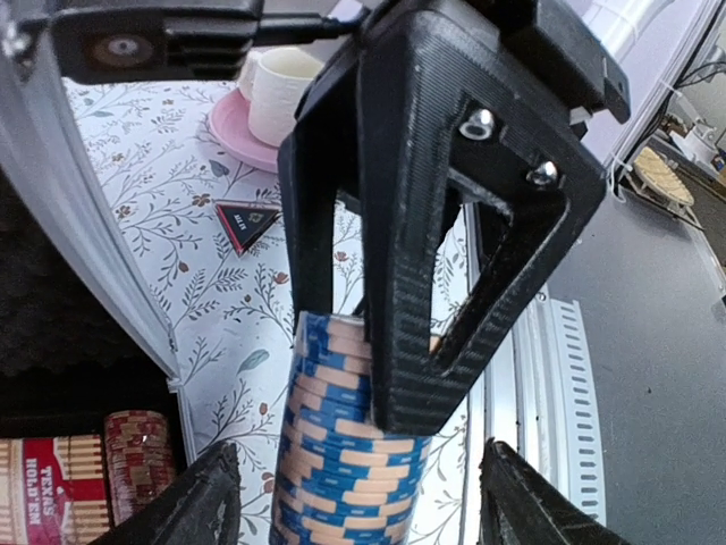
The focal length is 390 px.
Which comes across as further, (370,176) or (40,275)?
(40,275)

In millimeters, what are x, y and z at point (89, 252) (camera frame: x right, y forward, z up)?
(-66, 79, 4)

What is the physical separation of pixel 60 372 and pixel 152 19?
0.646ft

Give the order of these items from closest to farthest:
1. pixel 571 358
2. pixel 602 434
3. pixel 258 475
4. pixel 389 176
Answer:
1. pixel 389 176
2. pixel 258 475
3. pixel 602 434
4. pixel 571 358

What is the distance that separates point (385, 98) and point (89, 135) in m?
0.46

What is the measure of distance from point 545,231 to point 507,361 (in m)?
0.24

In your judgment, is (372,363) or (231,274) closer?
(372,363)

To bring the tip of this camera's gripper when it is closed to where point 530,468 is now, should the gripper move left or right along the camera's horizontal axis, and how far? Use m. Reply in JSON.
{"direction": "right", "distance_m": 0.039}

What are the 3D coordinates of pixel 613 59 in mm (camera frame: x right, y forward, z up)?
(66, 75, 54)

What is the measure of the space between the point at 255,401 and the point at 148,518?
18.6 centimetres

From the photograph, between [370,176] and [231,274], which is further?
[231,274]

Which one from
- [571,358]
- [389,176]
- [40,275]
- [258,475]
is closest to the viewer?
[389,176]

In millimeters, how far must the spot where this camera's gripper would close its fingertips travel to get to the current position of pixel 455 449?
176

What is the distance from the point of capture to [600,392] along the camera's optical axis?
0.29 metres

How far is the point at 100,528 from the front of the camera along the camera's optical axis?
14.0 cm

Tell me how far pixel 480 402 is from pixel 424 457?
203 mm

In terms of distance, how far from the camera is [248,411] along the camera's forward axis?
9.02 inches

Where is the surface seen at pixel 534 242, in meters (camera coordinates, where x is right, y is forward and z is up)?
(0.040, 0.082, 0.006)

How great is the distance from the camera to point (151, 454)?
0.16 meters

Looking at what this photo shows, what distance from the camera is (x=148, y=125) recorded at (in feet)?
1.29

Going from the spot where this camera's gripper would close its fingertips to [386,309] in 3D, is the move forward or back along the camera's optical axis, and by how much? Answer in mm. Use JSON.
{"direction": "back", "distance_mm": 24}

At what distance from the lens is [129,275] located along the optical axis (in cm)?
12.0

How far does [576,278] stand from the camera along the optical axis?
37.7 cm

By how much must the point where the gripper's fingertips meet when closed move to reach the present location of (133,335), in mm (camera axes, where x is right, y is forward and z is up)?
(-81, 27, 28)

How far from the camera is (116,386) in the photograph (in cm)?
17.7

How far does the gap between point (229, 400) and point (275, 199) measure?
0.638 ft

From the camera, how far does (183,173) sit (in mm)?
352
